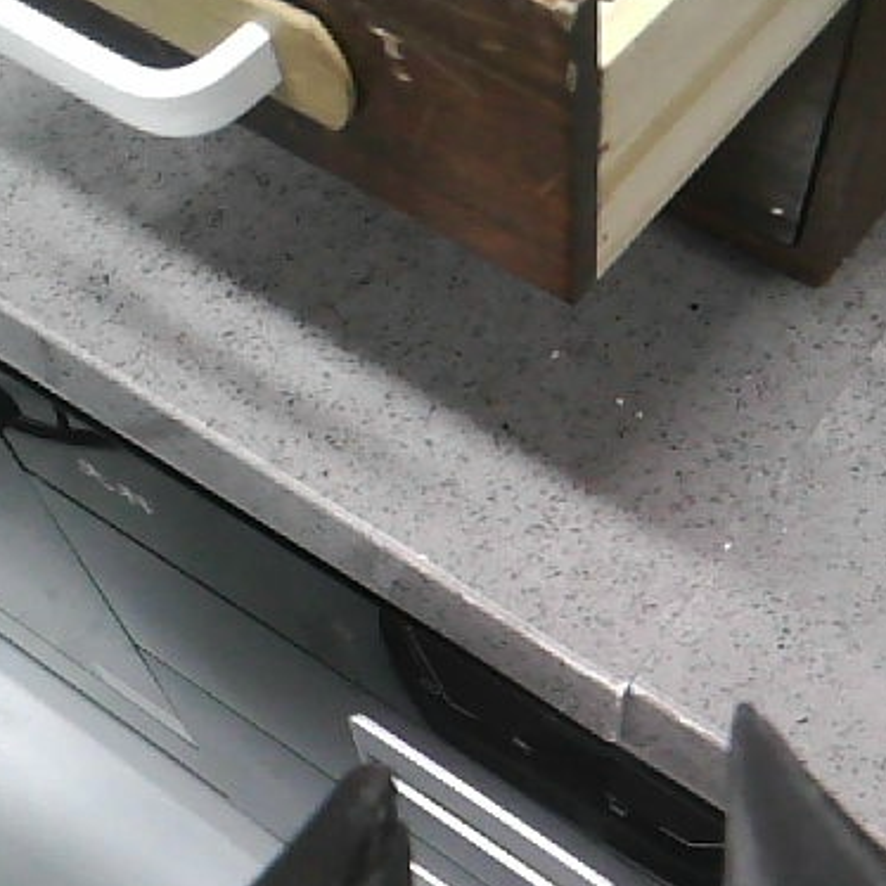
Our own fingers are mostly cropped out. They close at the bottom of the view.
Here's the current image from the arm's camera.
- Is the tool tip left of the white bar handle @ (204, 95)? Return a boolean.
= false
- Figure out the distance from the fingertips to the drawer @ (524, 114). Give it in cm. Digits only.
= 16.6
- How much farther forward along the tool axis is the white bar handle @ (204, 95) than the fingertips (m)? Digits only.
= 0.168
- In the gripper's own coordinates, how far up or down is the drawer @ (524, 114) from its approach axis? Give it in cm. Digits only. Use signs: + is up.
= 6.5
